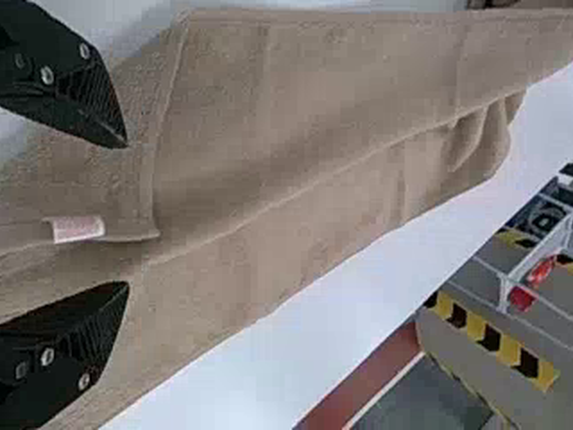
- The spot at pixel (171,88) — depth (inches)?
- About 10.0 inches
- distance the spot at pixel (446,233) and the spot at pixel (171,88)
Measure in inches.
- About 17.6 inches
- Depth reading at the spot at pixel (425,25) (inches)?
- About 13.6 inches
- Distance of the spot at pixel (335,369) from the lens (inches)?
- About 21.4 inches
